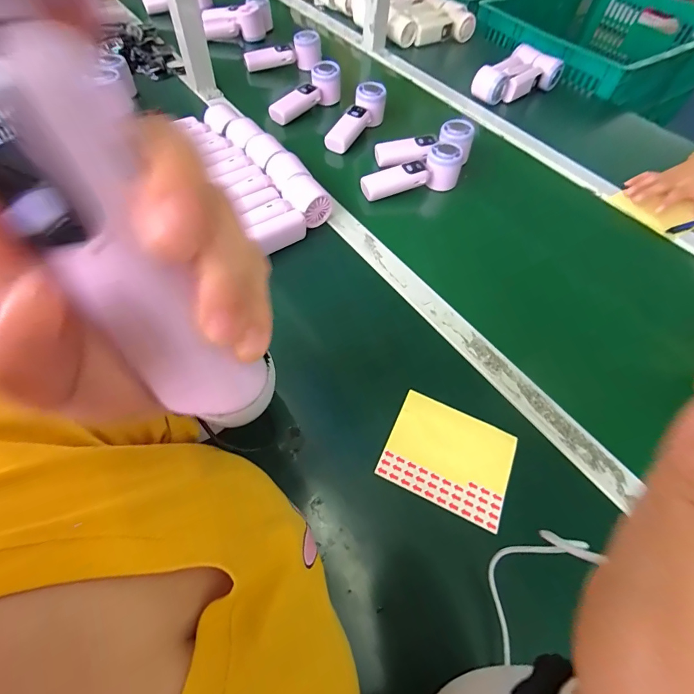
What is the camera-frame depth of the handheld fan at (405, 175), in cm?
58.0
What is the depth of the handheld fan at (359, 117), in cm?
66.5
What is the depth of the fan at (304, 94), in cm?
70.3
